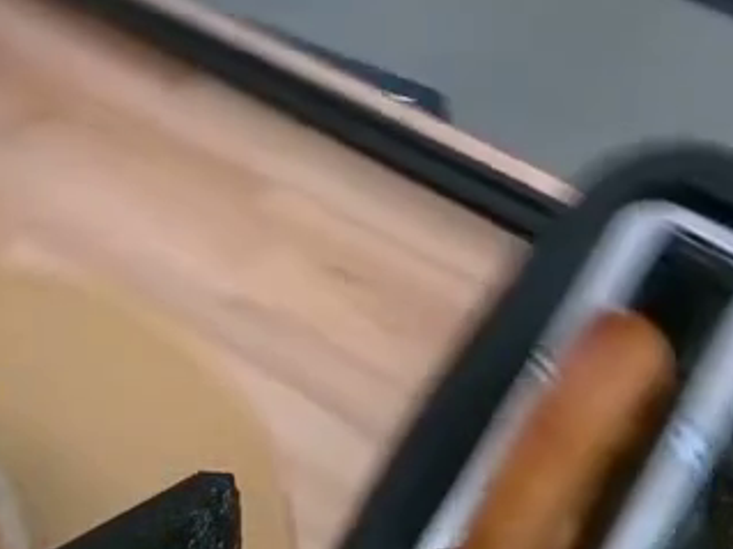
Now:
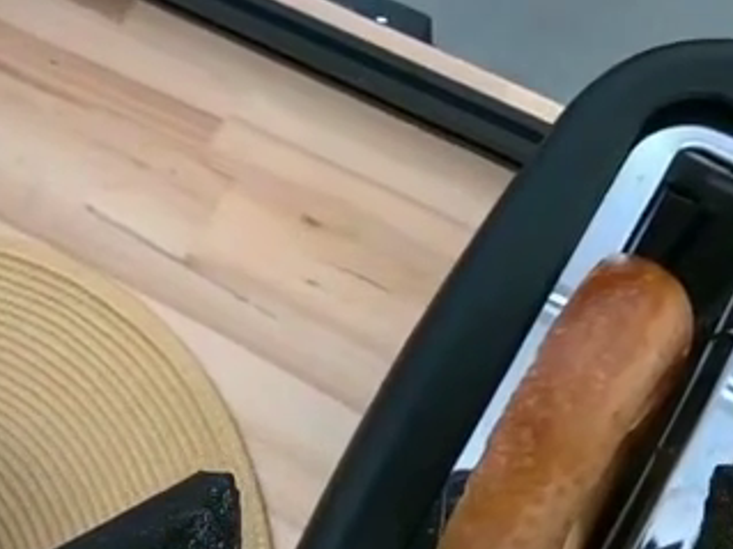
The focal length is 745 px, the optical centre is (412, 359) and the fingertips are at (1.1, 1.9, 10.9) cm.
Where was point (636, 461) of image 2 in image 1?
[624, 477]
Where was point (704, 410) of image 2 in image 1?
[681, 437]
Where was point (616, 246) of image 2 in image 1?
[609, 300]
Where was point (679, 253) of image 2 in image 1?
[657, 307]
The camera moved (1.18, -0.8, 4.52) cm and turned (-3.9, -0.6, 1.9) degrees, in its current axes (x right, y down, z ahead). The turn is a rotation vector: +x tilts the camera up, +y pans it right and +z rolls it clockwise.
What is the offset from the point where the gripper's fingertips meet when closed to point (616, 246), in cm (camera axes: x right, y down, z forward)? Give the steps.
In image 1: (609, 300)
Lens distortion: small
Corrected for the turn = (609, 300) rotated by (3.9, 0.6, -1.9) degrees = (616, 242)
Disparity in y = 242 − 246 = -4 px, too small to triangulate
Depth ≈ 17.4 cm
Right of the camera = (x − centre x) × depth ÷ focal length = (616 − 412) × 17.4 ÷ 745 = 4.8 cm
Down from the camera = (y − centre y) × depth ÷ focal length = (246 − 359) × 17.4 ÷ 745 = -2.6 cm
From the fingertips = (right, down, depth) − fingertips = (4.8, -2.6, 17.4) − (1.1, 1.9, 10.9) = (3.7, -4.5, 6.5) cm
Would closing now pinch that exact spot? no
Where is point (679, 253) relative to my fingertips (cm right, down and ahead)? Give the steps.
In image 1: (657, 307)
Lens distortion: small
Corrected for the turn = (657, 307) rotated by (3.9, 0.6, -1.9) degrees = (665, 247)
Disparity in x = 665 − 679 = -14 px
Pixels from centre = 665 − 412 = 253 px
Depth = (focal length × move right − pixels from centre × move ahead) ÷ disparity = (745 × 1.18 − 253 × 4.52) ÷ (-14) = (879.1 − 1143.56) ÷ (-14) = -264.46 ÷ (-14) = 18.9 cm
Right of the camera = (x − centre x) × depth ÷ focal length = (679 − 412) × 18.9 ÷ 745 = 6.8 cm
Down from the camera = (y − centre y) × depth ÷ focal length = (253 − 359) × 18.9 ÷ 745 = -2.7 cm
From the fingertips = (right, down, depth) − fingertips = (6.8, -2.7, 18.9) − (1.1, 1.9, 10.9) = (5.7, -4.6, 8.0) cm
Would closing now pinch that exact spot? no
